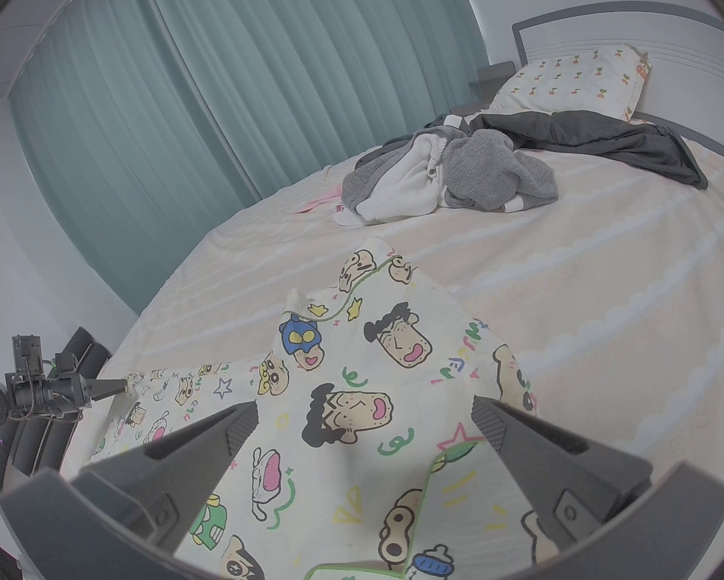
Of the two, the spot at column 198, row 183 and the spot at column 401, row 269, which is closest to the camera? The spot at column 401, row 269
Need depth of the spot at column 235, row 93 from the camera. 89.8 cm
Judging by depth only, is the spot at column 454, row 120 nearer to the viewer than the spot at column 449, row 111? Yes or no? Yes
What's the as-the-crow-flies distance from the spot at column 449, row 111 to the spot at column 328, row 394? 169.7 cm
More than 23 cm between the camera and the spot at column 353, row 389? Yes or no? No
